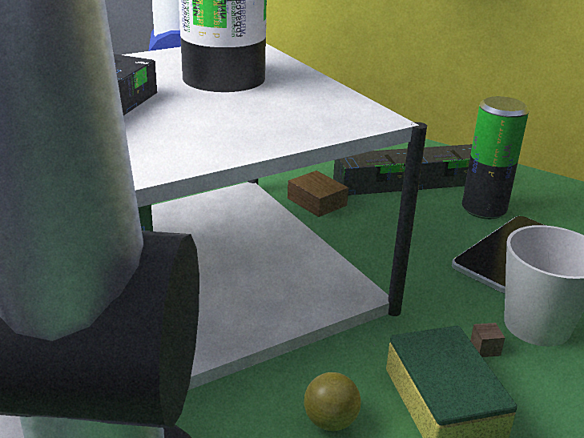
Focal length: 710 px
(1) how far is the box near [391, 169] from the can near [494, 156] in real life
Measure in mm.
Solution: 129 millimetres
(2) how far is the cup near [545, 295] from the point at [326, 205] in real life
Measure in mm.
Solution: 290 millimetres
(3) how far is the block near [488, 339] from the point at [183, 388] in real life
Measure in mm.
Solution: 313 millimetres
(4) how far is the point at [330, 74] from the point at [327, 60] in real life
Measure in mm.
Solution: 25 millimetres
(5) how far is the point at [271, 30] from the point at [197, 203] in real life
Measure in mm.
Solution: 559 millimetres
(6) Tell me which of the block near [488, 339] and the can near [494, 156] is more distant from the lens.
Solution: The can
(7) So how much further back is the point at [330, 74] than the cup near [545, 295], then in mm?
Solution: 633 millimetres
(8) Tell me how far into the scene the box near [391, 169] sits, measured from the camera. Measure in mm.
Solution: 855 millimetres
